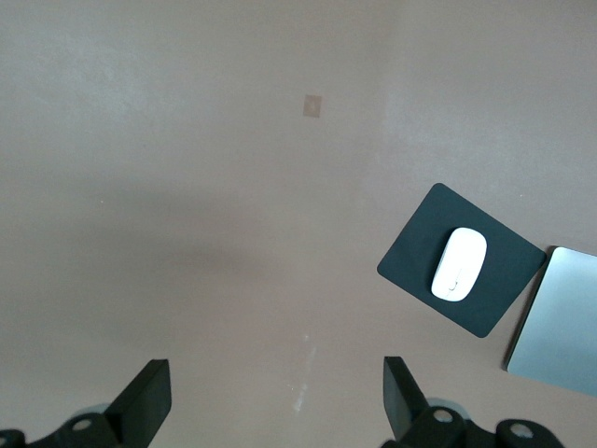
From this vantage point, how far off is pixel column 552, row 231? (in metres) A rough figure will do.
Approximately 0.53 m

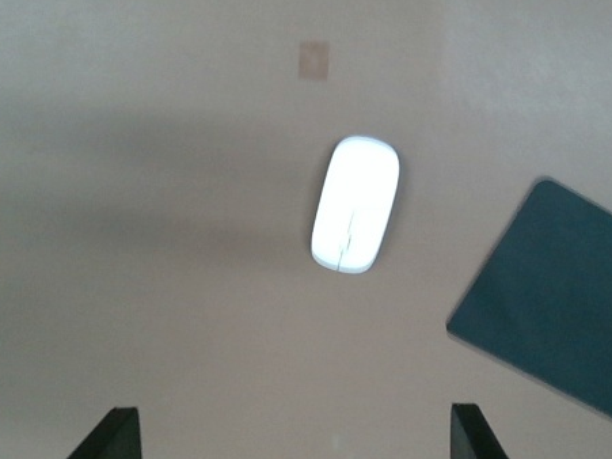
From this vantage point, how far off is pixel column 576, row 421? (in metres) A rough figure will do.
Approximately 0.48 m

